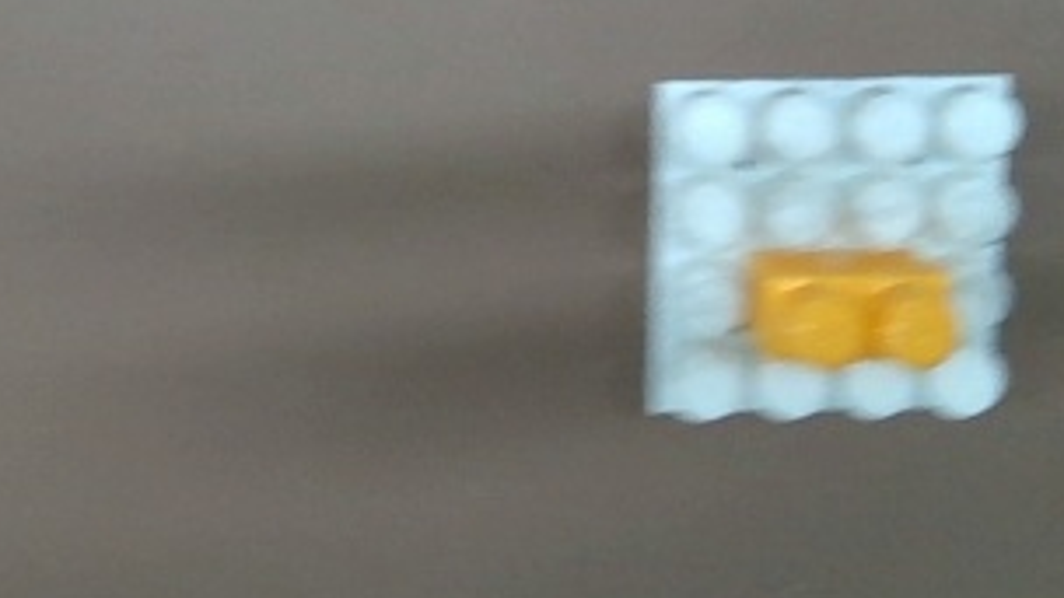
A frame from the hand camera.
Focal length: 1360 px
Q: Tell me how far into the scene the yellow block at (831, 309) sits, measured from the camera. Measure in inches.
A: Approximately 18.0 inches
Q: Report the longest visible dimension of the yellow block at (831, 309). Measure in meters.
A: Approximately 0.066 meters
